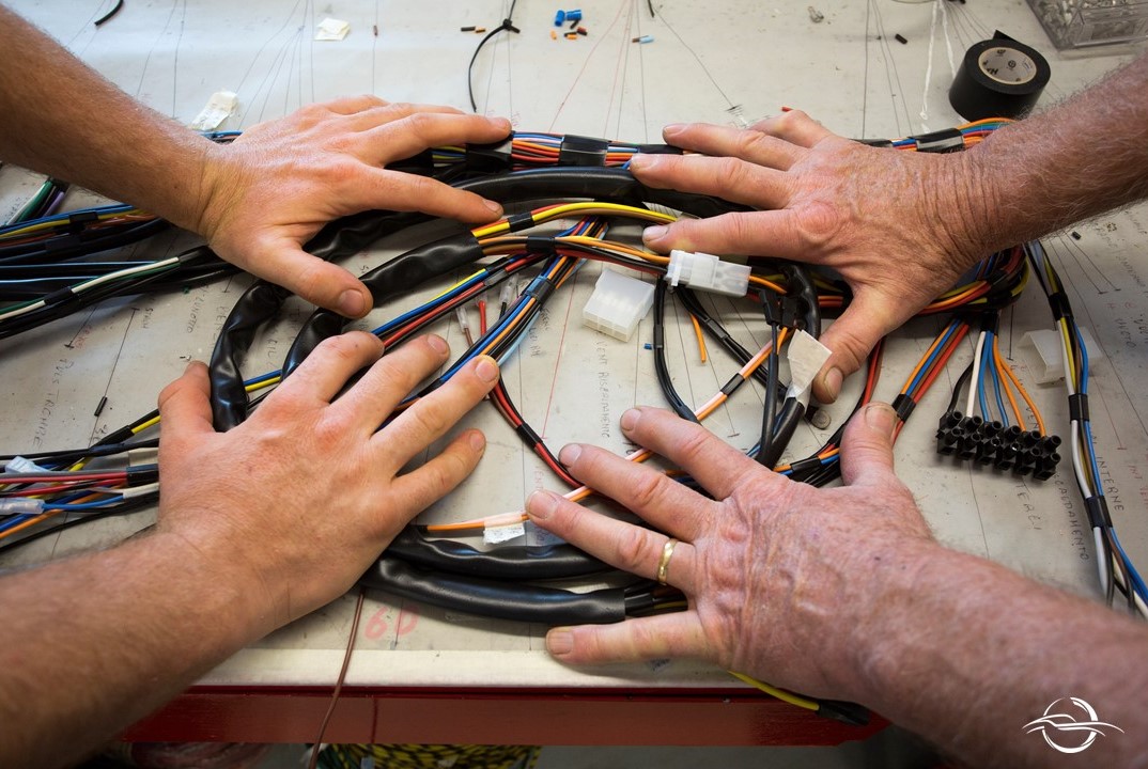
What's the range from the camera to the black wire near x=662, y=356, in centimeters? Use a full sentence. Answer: The black wire near x=662, y=356 sits 47.7cm from the camera.
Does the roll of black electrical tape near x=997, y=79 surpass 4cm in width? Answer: yes
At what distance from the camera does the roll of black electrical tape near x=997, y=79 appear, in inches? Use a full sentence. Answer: Measured from the camera, the roll of black electrical tape near x=997, y=79 is 23.0in away.
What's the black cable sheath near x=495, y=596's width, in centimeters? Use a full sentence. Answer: The black cable sheath near x=495, y=596 has a width of 1.7cm.
